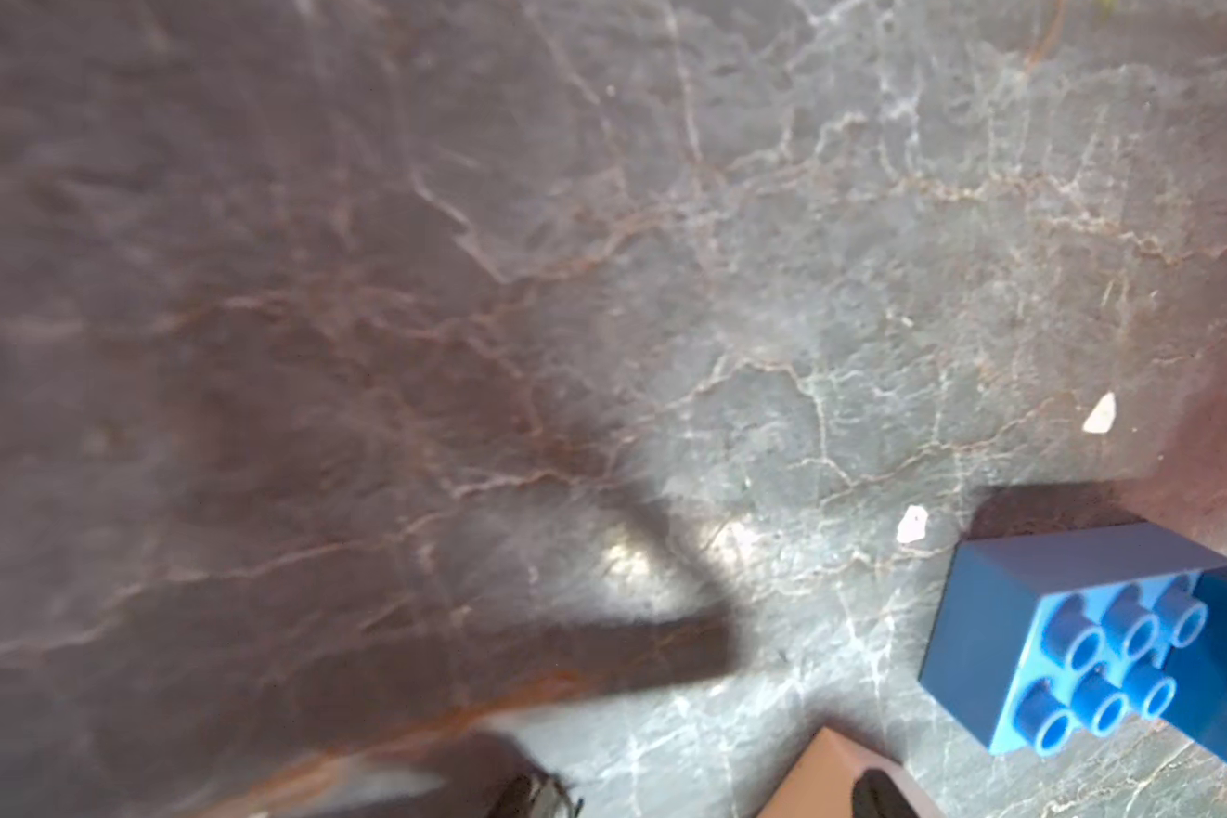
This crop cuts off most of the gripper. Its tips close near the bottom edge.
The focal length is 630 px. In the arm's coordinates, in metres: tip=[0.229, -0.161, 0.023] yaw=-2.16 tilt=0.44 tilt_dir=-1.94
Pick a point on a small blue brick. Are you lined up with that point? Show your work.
Small blue brick: pixel (1068, 610)
Where the gripper would land: (667, 741)
Error right in the picture ≈ 0.069 m
Error up in the picture ≈ 0.016 m
Picture right, in the arm's axes = (cos(yaw), sin(yaw)) = (cos(-2.16), sin(-2.16)) = (-0.556, -0.831)
Picture up, in the arm's axes = (-sin(yaw), cos(yaw)) = (0.831, -0.556)
Move = error right · picture right + error up · picture up = 0.069 · (-0.556, -0.831) + 0.016 · (0.831, -0.556) = (-0.025, -0.066) m
Target = tip + move = (0.229, -0.161) + (-0.025, -0.066) = (0.204, -0.227) m
Distance to move = √((-0.025)² + (-0.066)²) = 0.071 m
Lined up (within 0.02 m)? 0.071 ≥ 0.02, so no
